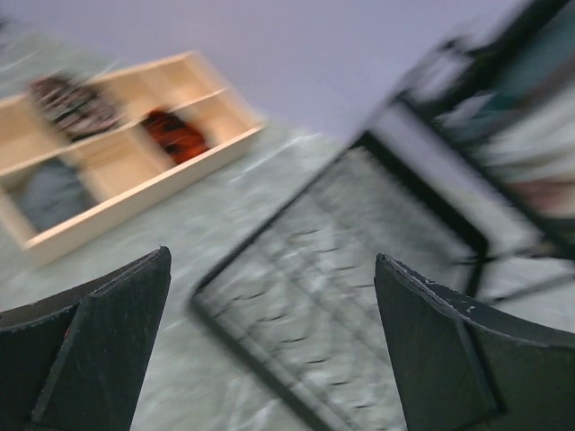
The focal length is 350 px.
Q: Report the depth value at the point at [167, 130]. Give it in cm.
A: about 41.9 cm
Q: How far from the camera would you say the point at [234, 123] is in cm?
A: about 50.1 cm
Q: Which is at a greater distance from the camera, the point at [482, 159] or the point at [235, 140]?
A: the point at [235, 140]
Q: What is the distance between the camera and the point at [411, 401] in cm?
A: about 10.6 cm
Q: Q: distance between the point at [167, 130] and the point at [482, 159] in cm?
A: about 33.8 cm
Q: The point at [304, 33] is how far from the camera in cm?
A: about 49.2 cm
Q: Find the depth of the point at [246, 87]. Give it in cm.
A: about 56.1 cm
